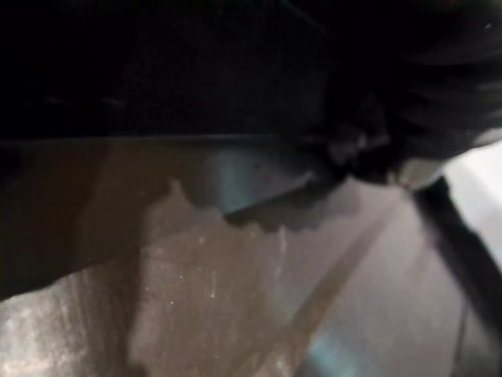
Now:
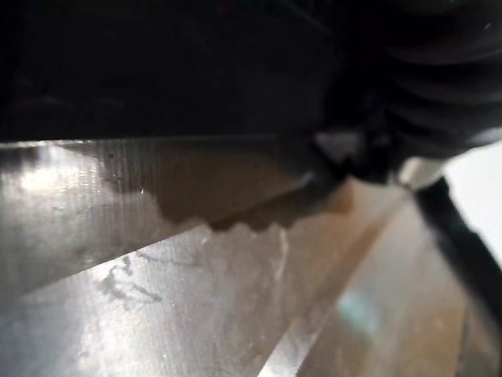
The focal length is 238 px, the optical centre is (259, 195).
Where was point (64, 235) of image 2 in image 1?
moved
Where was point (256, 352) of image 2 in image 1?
moved
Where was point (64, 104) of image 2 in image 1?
moved
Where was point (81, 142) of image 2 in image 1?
moved
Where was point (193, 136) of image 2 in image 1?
on the gripper
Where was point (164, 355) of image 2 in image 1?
moved
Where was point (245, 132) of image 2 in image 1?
on the gripper
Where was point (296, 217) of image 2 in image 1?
moved
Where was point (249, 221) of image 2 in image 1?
moved
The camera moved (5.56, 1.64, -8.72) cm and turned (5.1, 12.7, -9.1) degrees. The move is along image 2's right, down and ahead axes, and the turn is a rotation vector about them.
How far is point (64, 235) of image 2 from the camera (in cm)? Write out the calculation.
Same point in image 1: it moved, so can't triangulate
Depth by eye ~ 4.0 cm
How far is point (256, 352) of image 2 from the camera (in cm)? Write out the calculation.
Same point in image 1: it moved, so can't triangulate
Depth by eye ~ 6.1 cm
